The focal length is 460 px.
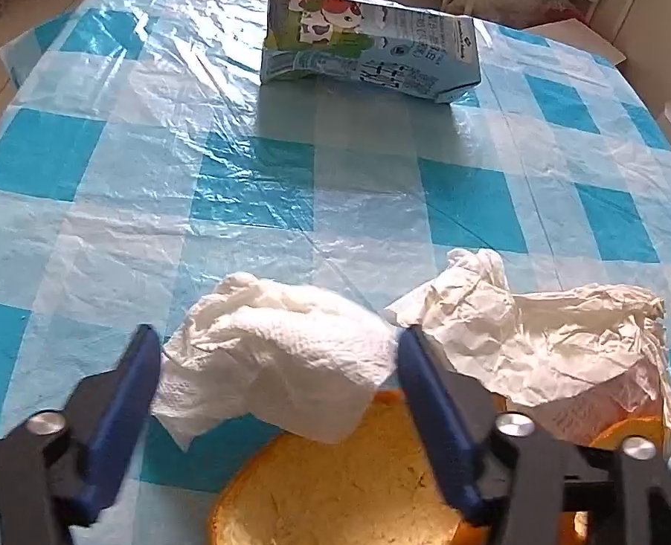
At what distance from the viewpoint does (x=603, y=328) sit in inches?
7.03

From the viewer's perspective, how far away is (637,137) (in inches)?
12.18

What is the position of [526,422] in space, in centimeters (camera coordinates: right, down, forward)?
(3.8, 3.0, 8.1)

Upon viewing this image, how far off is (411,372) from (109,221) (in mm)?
145

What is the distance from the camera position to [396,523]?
129 mm

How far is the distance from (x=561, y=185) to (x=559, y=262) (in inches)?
2.35

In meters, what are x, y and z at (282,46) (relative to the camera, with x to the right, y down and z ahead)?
(-0.025, -0.114, 0.210)

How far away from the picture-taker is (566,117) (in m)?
0.295

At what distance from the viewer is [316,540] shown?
120mm

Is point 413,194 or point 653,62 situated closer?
point 413,194

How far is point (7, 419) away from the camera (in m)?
0.128

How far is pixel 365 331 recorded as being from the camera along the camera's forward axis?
129 millimetres

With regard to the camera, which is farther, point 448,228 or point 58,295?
point 448,228

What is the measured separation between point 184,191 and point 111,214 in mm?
35

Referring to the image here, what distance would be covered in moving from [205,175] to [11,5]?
4.446 feet

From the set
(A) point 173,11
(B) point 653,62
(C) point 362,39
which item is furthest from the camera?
(B) point 653,62

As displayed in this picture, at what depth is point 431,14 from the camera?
0.221m

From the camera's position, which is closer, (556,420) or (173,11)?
(556,420)

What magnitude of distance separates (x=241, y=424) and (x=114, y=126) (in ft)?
0.533

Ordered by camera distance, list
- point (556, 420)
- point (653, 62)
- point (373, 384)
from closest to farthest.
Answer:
point (373, 384) → point (556, 420) → point (653, 62)

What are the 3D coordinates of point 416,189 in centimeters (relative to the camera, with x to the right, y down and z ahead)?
(4.2, -4.1, 22.8)

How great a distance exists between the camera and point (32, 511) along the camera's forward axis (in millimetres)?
50

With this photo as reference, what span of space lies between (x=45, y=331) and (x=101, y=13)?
9.38 inches
